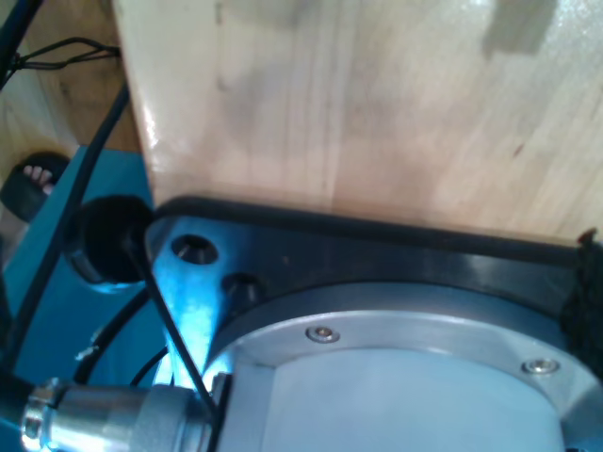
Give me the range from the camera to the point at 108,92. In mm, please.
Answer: 1040
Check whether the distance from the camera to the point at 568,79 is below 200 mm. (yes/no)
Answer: Yes
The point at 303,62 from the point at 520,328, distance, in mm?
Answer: 77
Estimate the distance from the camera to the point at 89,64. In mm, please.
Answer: 998
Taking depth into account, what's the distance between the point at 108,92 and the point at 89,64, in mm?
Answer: 60
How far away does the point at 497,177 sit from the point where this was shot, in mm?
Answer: 123
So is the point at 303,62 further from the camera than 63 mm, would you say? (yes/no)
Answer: Yes
